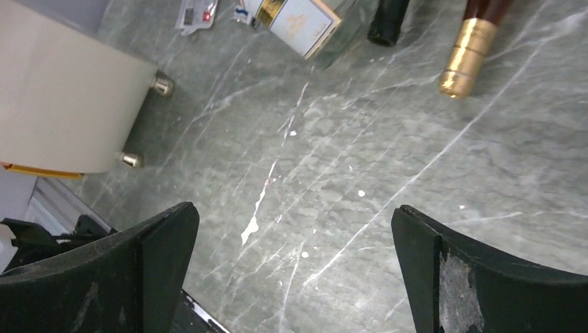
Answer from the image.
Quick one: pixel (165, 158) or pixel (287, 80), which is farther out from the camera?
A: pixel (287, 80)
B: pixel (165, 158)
B: pixel (165, 158)
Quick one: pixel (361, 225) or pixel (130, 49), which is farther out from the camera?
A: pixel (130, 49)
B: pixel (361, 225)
A: pixel (130, 49)
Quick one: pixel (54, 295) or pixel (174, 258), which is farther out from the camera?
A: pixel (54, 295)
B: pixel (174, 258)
B: pixel (174, 258)
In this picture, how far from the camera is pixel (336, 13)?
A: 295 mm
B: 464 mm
A: 295 mm
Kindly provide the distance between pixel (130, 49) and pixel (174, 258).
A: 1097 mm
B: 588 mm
B: 588 mm
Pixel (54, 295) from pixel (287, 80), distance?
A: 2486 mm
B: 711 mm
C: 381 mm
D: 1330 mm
C: 381 mm
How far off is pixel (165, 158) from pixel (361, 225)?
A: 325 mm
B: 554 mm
A: 325 mm
